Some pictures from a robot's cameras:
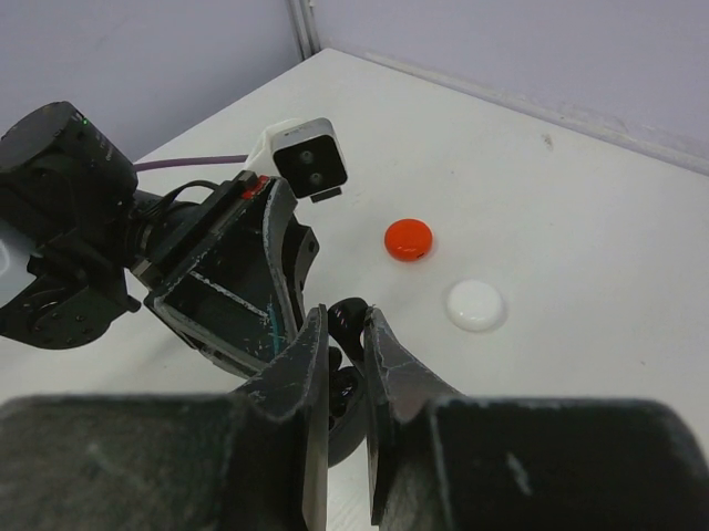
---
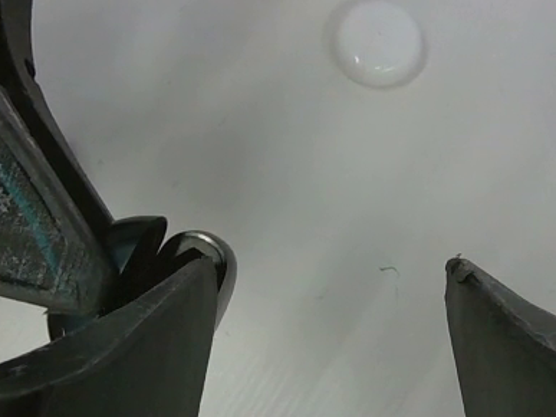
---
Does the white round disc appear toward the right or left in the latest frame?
Right.

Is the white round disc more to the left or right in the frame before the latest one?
Right.

